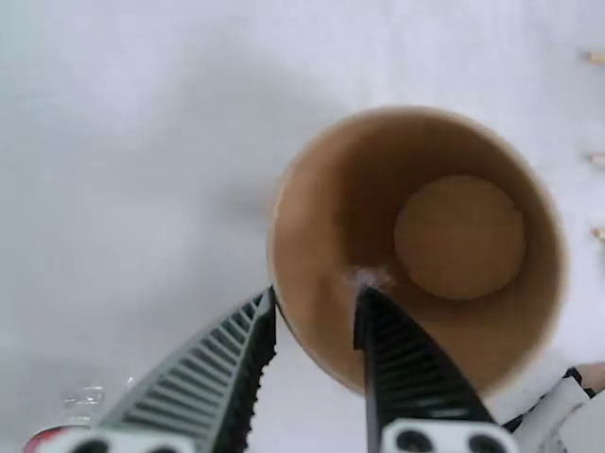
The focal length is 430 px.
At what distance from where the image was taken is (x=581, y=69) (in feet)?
0.56

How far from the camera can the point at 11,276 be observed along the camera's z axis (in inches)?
7.50

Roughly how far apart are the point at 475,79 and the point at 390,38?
0.126 feet

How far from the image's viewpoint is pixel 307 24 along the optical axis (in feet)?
0.51

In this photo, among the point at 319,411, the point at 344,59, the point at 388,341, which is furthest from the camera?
the point at 319,411

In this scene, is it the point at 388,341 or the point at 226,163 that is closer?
the point at 388,341

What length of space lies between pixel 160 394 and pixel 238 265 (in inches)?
4.30

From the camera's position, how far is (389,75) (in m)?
0.17

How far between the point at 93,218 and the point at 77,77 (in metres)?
0.06

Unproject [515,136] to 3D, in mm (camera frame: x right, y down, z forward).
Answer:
(89, -39, 179)

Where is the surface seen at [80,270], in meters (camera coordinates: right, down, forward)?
(-0.099, 0.019, 0.192)

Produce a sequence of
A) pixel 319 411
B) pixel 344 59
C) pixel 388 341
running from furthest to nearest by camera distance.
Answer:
pixel 319 411, pixel 344 59, pixel 388 341

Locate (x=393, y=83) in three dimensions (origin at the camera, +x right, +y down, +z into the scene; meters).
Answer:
(0.035, -0.057, 0.166)

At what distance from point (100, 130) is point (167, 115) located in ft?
0.09

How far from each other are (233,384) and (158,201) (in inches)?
4.29

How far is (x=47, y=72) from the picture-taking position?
0.16m

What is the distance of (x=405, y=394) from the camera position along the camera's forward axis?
3.48 inches

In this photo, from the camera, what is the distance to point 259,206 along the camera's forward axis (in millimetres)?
185

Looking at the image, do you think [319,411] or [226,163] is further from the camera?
[319,411]

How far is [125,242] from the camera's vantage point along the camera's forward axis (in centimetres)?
18.7

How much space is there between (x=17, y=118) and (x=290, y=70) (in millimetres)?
106

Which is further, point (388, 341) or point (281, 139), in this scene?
point (281, 139)

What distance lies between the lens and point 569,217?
19.7 centimetres
